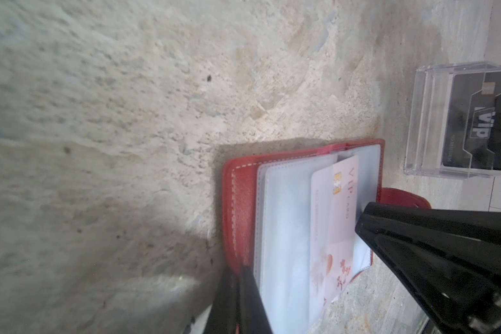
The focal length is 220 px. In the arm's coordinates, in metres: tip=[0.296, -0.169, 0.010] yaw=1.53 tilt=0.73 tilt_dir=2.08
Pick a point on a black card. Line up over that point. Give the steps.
Black card: pixel (485, 121)
Going straight down, the gripper lands at: (232, 274)
Gap right in the picture ≈ 0.279 m
Gap up in the picture ≈ 0.063 m
Picture right, in the arm's axes = (cos(yaw), sin(yaw)) = (cos(1.53), sin(1.53)) = (0.041, 0.999)
Picture up, in the arm's axes = (-sin(yaw), cos(yaw)) = (-0.999, 0.041)
Move = gap right · picture right + gap up · picture up = 0.279 · (0.041, 0.999) + 0.063 · (-0.999, 0.041) = (-0.051, 0.281) m
Goal = tip + move = (0.296, -0.169) + (-0.051, 0.281) = (0.245, 0.112) m
Distance to move = √((-0.051)² + 0.281²) = 0.286 m
Lined up before moving (within 0.02 m)? 0.286 ≥ 0.02, so no
